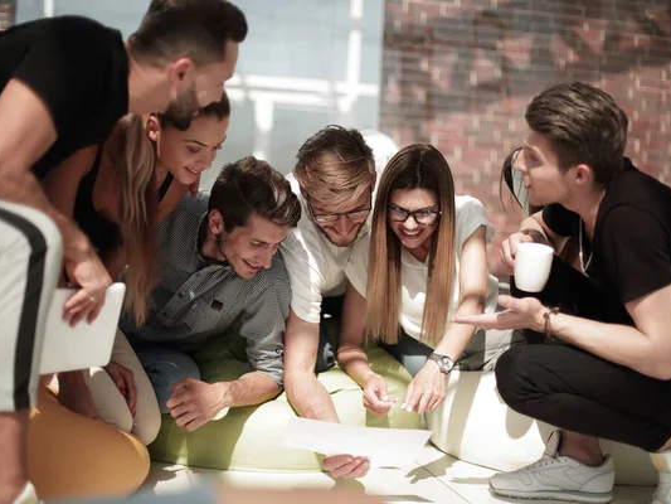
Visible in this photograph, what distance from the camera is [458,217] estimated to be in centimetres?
227

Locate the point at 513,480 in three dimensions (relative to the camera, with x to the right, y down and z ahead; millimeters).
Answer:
(428, 550, 1941)

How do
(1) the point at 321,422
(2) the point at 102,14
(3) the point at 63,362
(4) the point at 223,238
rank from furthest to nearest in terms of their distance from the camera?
(2) the point at 102,14, (4) the point at 223,238, (1) the point at 321,422, (3) the point at 63,362

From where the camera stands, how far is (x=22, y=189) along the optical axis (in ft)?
4.22

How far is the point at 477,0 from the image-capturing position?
19.6 ft

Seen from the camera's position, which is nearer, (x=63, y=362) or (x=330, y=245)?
(x=63, y=362)

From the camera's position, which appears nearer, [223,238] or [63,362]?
[63,362]

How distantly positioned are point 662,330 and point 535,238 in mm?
518

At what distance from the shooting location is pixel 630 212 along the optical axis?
5.48ft

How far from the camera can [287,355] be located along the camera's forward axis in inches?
86.3

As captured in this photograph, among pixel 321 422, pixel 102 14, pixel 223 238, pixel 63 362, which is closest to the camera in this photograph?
pixel 63 362

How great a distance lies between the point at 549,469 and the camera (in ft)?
6.39

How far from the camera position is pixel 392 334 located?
2.34 m

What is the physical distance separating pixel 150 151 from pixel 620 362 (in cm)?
113

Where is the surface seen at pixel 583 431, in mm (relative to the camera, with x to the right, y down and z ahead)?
(568, 411, 1847)

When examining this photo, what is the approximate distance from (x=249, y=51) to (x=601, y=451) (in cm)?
416

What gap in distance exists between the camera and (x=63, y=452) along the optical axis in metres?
1.75

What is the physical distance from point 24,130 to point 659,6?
6.06 m

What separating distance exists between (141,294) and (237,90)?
378 cm

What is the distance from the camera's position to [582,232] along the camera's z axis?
196 cm

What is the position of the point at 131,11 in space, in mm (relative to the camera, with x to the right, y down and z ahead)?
(-1334, -1569, 5260)

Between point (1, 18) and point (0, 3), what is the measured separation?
0.10 meters

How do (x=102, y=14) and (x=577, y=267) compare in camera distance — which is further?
(x=102, y=14)
